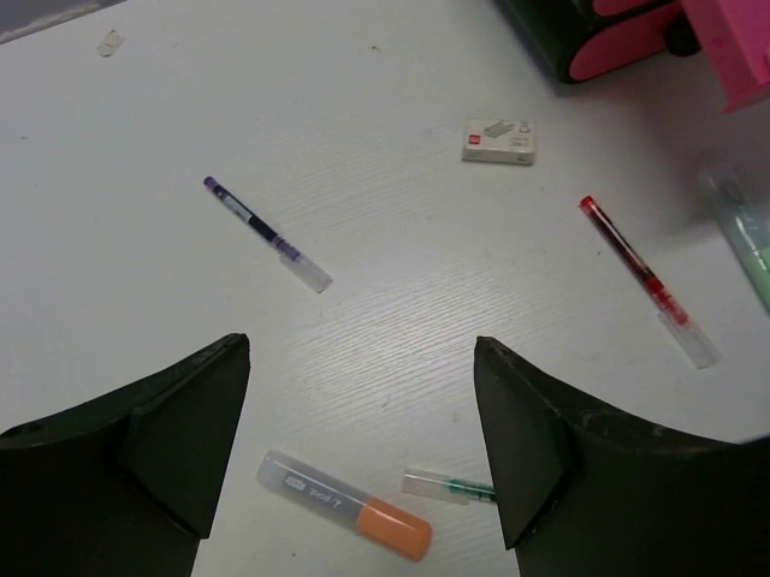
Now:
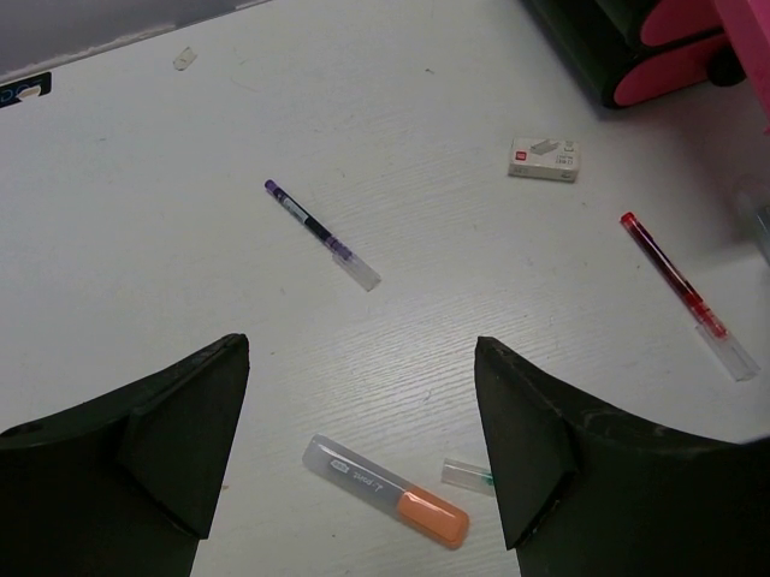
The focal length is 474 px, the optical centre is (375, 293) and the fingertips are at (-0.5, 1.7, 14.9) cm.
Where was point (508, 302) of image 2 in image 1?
[466, 297]
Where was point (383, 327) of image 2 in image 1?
[336, 331]
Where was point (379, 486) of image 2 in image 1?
[338, 501]
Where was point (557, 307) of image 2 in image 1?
[517, 300]
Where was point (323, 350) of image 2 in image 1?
[273, 359]
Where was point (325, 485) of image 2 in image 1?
[281, 502]
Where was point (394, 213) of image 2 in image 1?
[343, 207]
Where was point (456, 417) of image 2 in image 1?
[416, 423]
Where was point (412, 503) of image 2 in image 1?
[372, 516]
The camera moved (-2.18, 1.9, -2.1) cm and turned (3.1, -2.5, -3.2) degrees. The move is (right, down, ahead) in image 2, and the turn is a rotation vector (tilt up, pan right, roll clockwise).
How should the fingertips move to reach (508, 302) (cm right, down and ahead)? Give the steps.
Same point in image 1: (466, 297)
Lens distortion: small
Without the rotation = (466, 297) rotated by (-3.1, 2.5, 3.2) degrees = (487, 329)
Shift in y = 329 - 302 = 27 px
Pixels from centre = 329 - 293 = 36 px
Depth = (focal length * move down - pixels from centre * move ahead) / shift = (474 * 1.9 - 36 * (-2.1)) / 27 = (900.6 - (-75.6)) / 27 = 976.2 / 27 = 36.2 cm
Right of the camera = (x - centre x) * depth / focal length = (508 - 375) * 36.2 / 474 = 10.2 cm
Down from the camera = (y - centre y) * depth / focal length = (302 - 293) * 36.2 / 474 = 0.7 cm
From the fingertips = (right, down, depth) - fingertips = (10.2, 0.7, 36.2) - (-0.5, 1.7, 14.9) = (10.7, -1.0, 21.3) cm
Between the fingers? no
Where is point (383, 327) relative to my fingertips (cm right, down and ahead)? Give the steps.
Same point in image 1: (336, 331)
Lens distortion: small
Without the rotation = (336, 331) rotated by (-3.1, 2.5, 3.2) degrees = (354, 355)
Shift in x = 354 - 383 = -29 px
Pixels from centre = 354 - 375 = -21 px
Depth = (focal length * move right - pixels from centre * move ahead) / shift = (474 * (-2.18) - (-21) * (-2.1)) / (-29) = (-1033.32 - 44.1) / (-29) = -1077.42 / (-29) = 37.2 cm
Right of the camera = (x - centre x) * depth / focal length = (383 - 375) * 37.2 / 474 = 0.6 cm
Down from the camera = (y - centre y) * depth / focal length = (327 - 293) * 37.2 / 474 = 2.7 cm
From the fingertips = (right, down, depth) - fingertips = (0.6, 2.7, 37.2) - (-0.5, 1.7, 14.9) = (1.1, 1.0, 22.3) cm
Between the fingers? no
